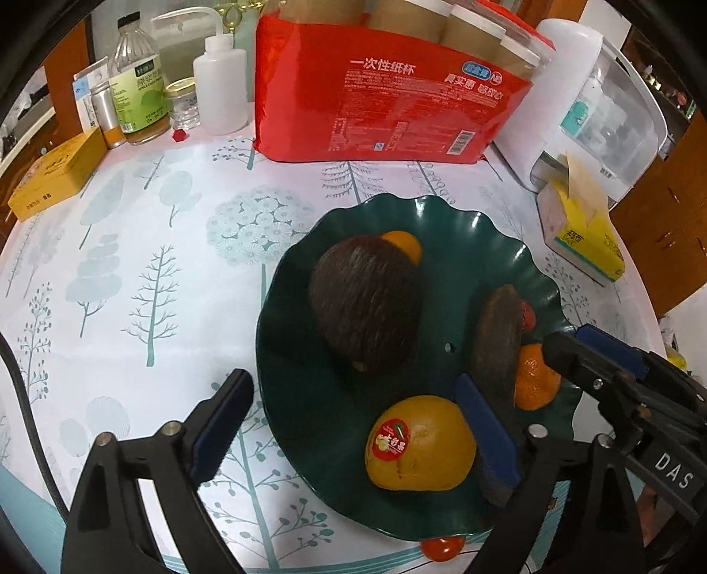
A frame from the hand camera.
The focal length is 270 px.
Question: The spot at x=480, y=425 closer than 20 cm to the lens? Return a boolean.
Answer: true

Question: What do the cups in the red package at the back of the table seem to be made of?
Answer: Brown and white paper

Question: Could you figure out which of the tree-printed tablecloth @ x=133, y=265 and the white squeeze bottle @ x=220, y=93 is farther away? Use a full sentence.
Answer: Between the white squeeze bottle @ x=220, y=93 and the tree-printed tablecloth @ x=133, y=265, the one that lies farther from the camera is the white squeeze bottle.

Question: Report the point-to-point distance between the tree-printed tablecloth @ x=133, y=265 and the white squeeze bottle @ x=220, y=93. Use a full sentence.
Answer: Going straight from the tree-printed tablecloth @ x=133, y=265 to the white squeeze bottle @ x=220, y=93 covers 20.6 cm.

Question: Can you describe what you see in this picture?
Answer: Your black gripper is over a table with a patterned cloth, where a dark green wavy-edged dish holds a yellow fruit, an orange fruit and some dark brown items, with a red package, bottles and boxes around it.

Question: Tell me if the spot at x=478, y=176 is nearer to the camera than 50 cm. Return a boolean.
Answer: true

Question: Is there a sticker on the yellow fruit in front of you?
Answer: Yes, a red one.

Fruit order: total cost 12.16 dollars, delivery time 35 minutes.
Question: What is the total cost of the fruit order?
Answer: The total cost of the fruit order is 12.16 dollars.

